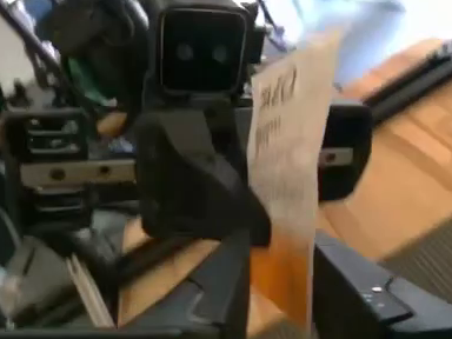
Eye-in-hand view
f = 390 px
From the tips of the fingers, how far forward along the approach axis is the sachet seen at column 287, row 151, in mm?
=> 9 mm
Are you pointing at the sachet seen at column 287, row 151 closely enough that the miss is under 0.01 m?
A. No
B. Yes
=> A. No
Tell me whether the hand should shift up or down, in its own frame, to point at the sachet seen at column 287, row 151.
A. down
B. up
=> B. up
